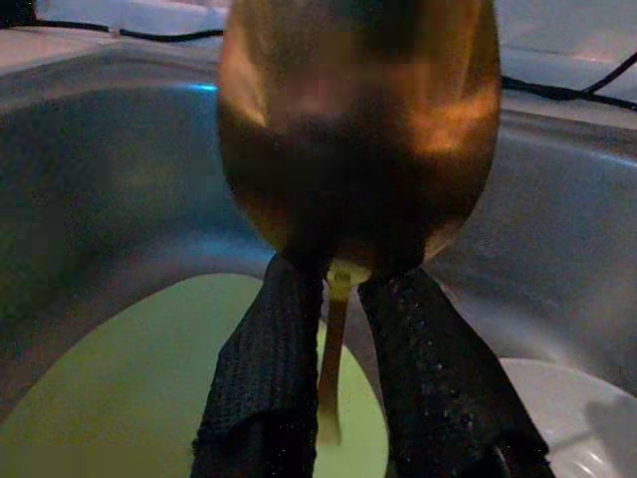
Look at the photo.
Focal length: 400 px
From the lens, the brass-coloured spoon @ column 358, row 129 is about 0.062 metres away.
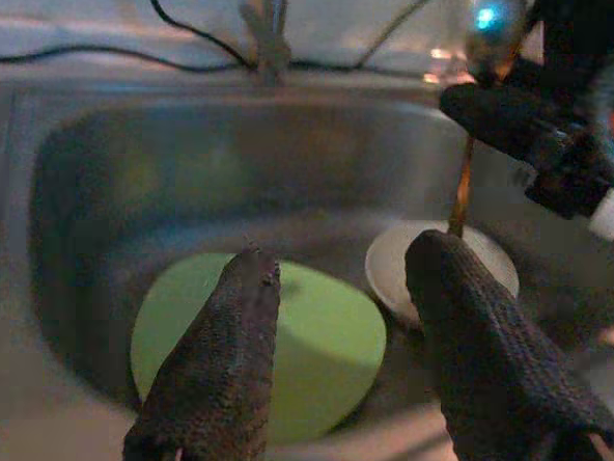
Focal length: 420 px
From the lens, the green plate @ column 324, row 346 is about 0.373 metres away.
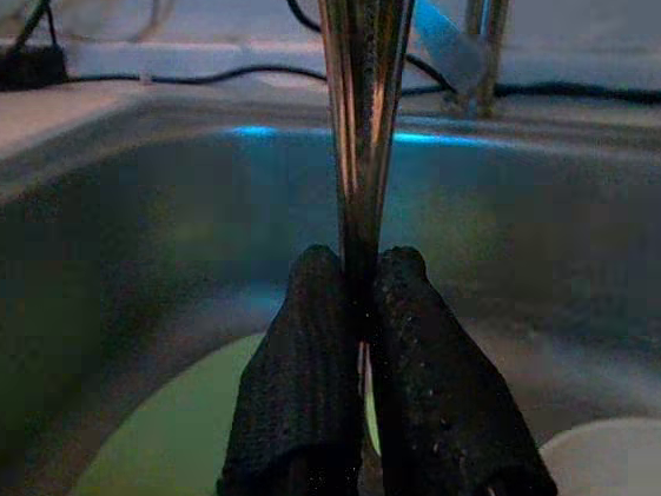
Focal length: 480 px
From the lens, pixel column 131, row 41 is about 0.446 metres away.
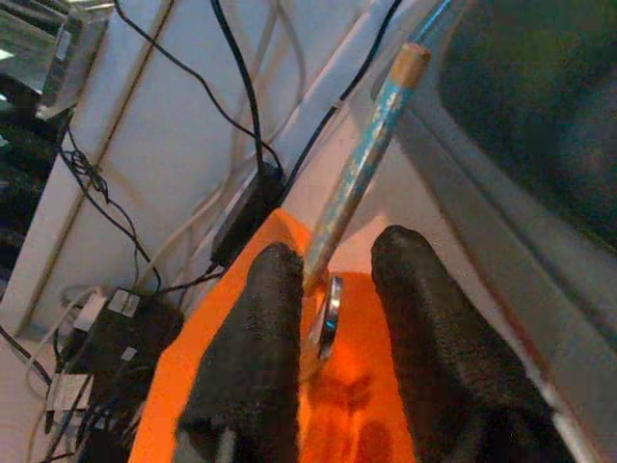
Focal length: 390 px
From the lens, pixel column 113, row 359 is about 0.506 metres away.
